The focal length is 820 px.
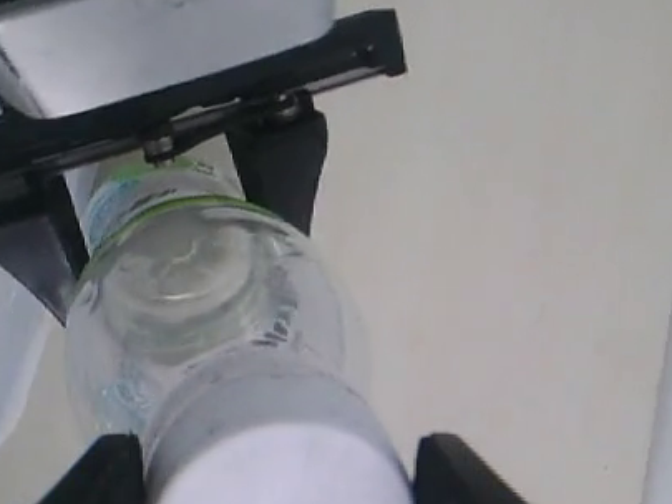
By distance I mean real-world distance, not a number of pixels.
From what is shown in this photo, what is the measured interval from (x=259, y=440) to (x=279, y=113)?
139mm

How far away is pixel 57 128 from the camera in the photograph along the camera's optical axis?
212 mm

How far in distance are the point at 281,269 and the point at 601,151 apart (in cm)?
32.0

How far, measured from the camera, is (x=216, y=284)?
0.154 m

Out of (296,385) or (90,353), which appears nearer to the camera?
(296,385)

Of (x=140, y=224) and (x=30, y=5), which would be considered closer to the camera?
(x=30, y=5)

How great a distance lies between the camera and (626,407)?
472 millimetres

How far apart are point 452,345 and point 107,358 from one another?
28.1cm

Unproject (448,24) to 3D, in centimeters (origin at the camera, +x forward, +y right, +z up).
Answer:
(39.4, 5.3, 10.7)

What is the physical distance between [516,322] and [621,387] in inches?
3.27

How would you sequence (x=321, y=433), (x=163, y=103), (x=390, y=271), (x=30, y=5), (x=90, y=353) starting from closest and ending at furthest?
(x=321, y=433) → (x=30, y=5) → (x=90, y=353) → (x=163, y=103) → (x=390, y=271)

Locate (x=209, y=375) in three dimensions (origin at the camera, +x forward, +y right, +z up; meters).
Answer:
(0.122, -0.019, -0.019)

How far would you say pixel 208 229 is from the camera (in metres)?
0.166

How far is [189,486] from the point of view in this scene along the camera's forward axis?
102 millimetres

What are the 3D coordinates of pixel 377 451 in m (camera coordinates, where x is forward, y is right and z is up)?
(0.110, 0.005, -0.027)

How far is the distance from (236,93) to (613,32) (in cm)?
28.0

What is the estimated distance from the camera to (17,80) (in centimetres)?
14.4

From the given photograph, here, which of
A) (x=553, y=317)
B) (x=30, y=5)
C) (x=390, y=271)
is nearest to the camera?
(x=30, y=5)

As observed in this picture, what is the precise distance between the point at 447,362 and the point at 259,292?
0.895ft

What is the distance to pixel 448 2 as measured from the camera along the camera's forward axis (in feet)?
1.289

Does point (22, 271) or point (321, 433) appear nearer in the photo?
point (321, 433)

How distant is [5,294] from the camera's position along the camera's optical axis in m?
0.316

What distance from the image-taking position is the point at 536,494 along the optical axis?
448mm
